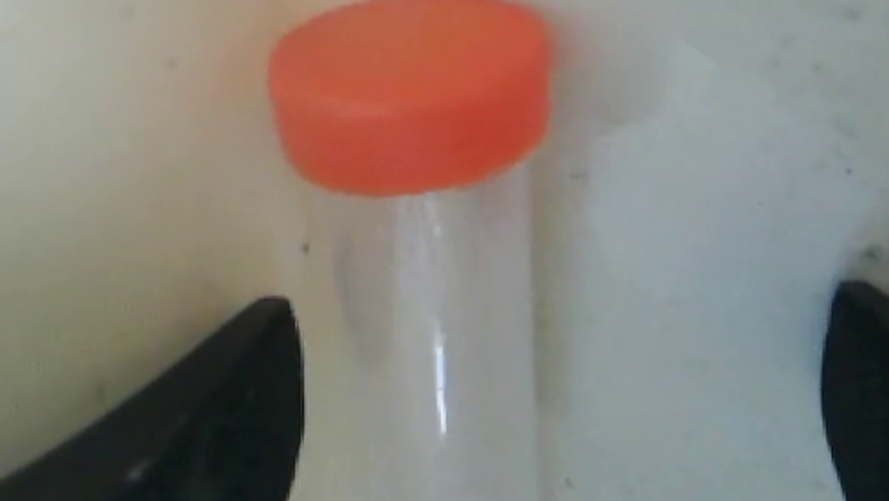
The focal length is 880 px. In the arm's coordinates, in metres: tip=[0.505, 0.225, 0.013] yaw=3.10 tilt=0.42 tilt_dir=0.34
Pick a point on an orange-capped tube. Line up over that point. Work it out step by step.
Orange-capped tube: at (411, 116)
Spot straight below the gripper: (584, 318)
Error right in the picture ≈ -0.012 m
Error up in the picture ≈ 0.043 m
Picture right, in the arm's axes = (cos(yaw), sin(yaw)) = (cos(3.10), sin(3.10)) = (-0.999, 0.042)
Picture up, in the arm's axes = (-sin(yaw), cos(yaw)) = (-0.042, -0.999)
Move = error right · picture right + error up · picture up = -0.012 · (-0.999, 0.042) + 0.043 · (-0.042, -0.999) = (0.010, -0.043) m
Goal = tip + move = (0.505, 0.225) + (0.010, -0.043) = (0.515, 0.182) m
Length of the move = √(0.010² + (-0.043)²) = 0.044 m
Lined up to begin with (within 0.02 m)? 0.044 ≥ 0.02, so no
